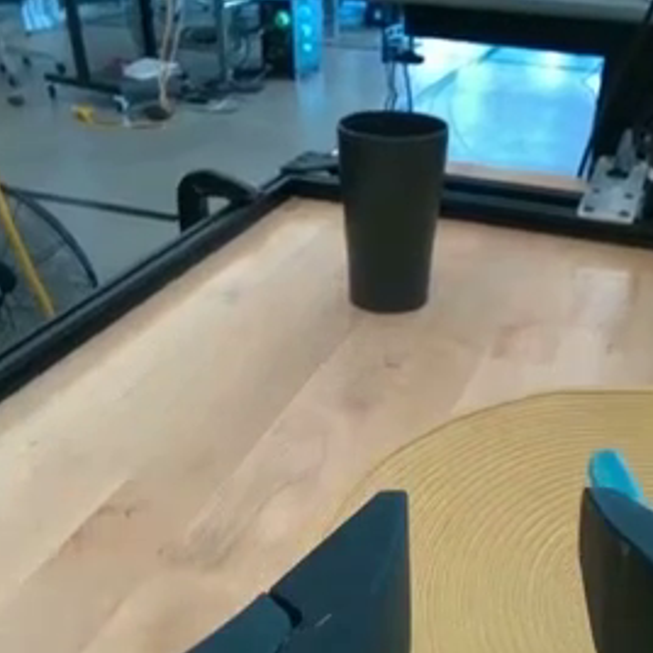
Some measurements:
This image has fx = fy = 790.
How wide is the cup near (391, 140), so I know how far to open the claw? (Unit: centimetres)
6 centimetres.
